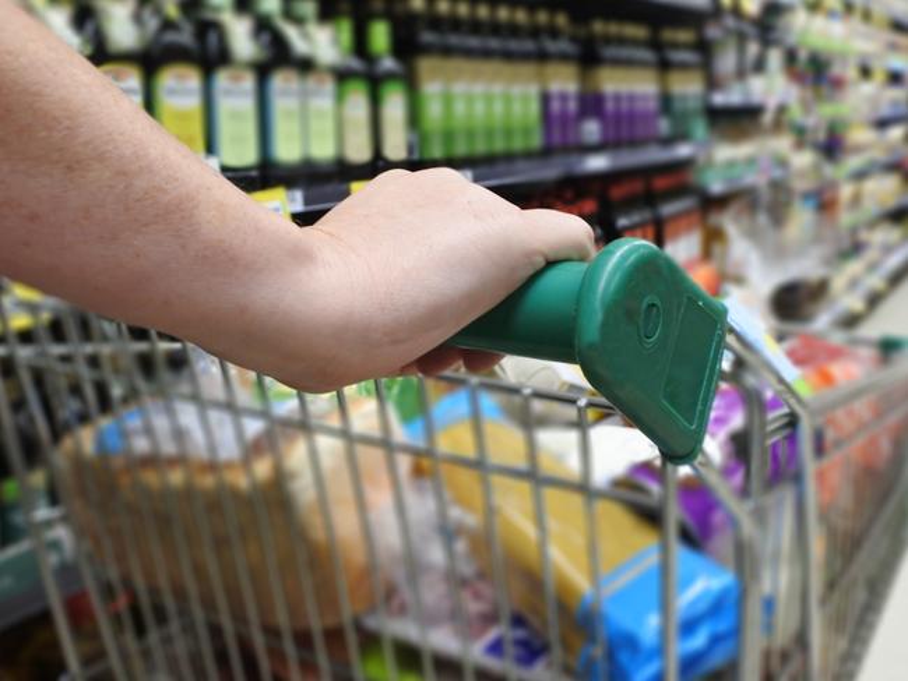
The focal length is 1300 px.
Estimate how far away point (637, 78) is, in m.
2.87
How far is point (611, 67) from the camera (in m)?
2.75
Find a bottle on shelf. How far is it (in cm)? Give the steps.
Location: (551, 83)
Endpoints: (544, 7), (556, 150)
Size in pixels = sqrt((556 - 544)^2 + (150 - 7)^2) = 144 px
Real size ≈ 28.0 cm
Depth = focal length * real size / size in pixels = 1300 * 28.0 / 144 = 252.8 cm
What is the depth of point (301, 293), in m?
0.89
